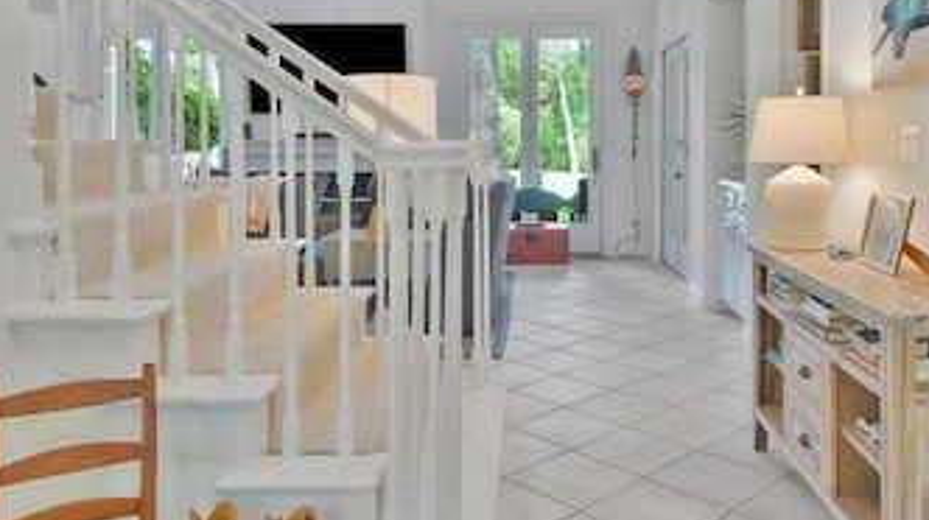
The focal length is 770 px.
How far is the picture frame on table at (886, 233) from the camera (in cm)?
242.0
